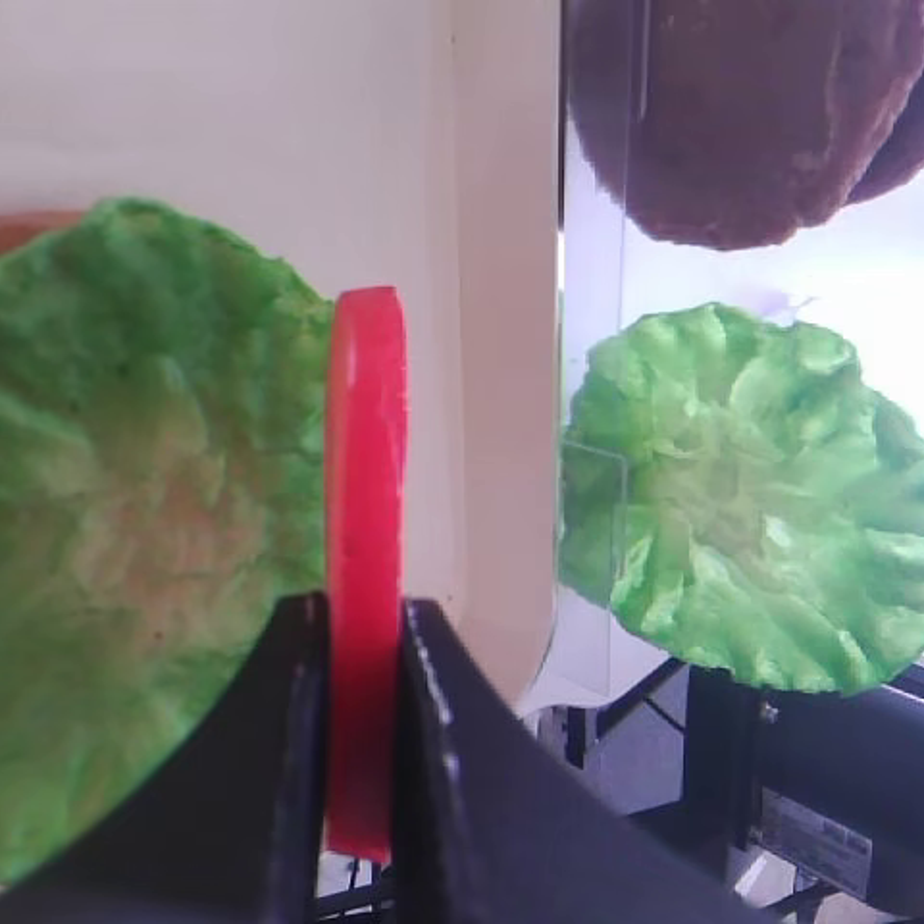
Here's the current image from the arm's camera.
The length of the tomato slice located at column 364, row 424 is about 65 millimetres.
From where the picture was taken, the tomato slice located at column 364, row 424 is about 104 millimetres away.
